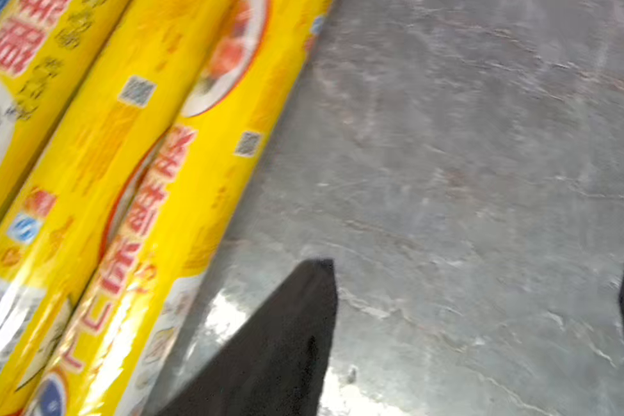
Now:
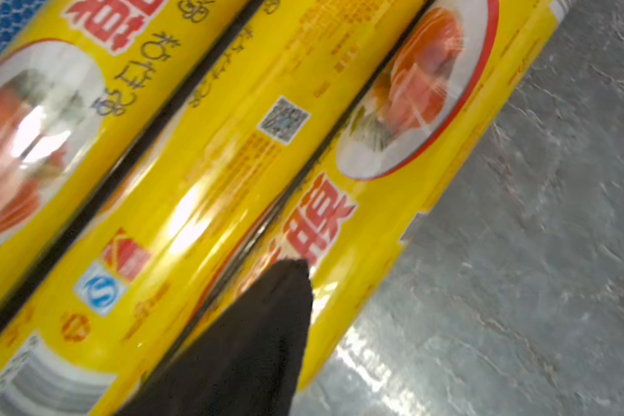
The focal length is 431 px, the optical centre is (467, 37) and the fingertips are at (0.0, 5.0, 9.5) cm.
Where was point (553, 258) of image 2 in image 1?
[389, 163]
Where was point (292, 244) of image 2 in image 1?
[158, 171]
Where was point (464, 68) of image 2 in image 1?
[254, 27]
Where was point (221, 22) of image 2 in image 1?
[92, 47]
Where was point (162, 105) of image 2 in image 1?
[61, 109]
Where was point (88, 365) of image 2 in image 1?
[21, 281]
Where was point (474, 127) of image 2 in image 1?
[275, 66]
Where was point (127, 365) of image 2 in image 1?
[50, 278]
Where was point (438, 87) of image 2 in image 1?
[237, 43]
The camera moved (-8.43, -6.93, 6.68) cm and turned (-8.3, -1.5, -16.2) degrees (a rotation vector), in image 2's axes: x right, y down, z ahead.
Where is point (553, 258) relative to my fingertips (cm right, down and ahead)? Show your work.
Same point in image 1: (389, 163)
Lens distortion: small
Without the rotation = (389, 163) rotated by (8.3, 1.5, 16.2) degrees = (380, 74)
Disparity in y = 74 - 258 = -184 px
Pixels from centre = 74 - 37 = 37 px
Depth = (focal length * move down - pixels from centre * move ahead) / disparity = (431 * (-6.93) - 37 * 6.68) / (-184) = (-2986.83 - 247.16) / (-184) = -3233.99 / (-184) = 17.6 cm
Right of the camera: about 3.5 cm
Down from the camera: about 8.4 cm
Offset = (right, down, depth) - fingertips = (3.5, 8.4, 17.6) - (0.0, 5.0, 9.5) = (3.5, 3.4, 8.1) cm
Would the fingertips close on that exact spot? no
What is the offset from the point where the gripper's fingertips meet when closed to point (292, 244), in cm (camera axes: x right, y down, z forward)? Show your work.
Same point in image 1: (158, 171)
Lens distortion: small
Without the rotation = (158, 171) rotated by (8.3, 1.5, 16.2) degrees = (165, 19)
Disparity in y = 19 - 244 = -225 px
Pixels from centre = 19 - 37 = -18 px
Depth = (focal length * move down - pixels from centre * move ahead) / disparity = (431 * (-6.93) - (-18) * 6.68) / (-225) = (-2986.83 - (-120.24)) / (-225) = -2866.59 / (-225) = 12.7 cm
Right of the camera: about -5.2 cm
Down from the camera: about 5.7 cm
Offset = (right, down, depth) - fingertips = (-5.2, 5.7, 12.7) - (0.0, 5.0, 9.5) = (-5.2, 0.7, 3.2) cm
Would the fingertips close on that exact spot? no
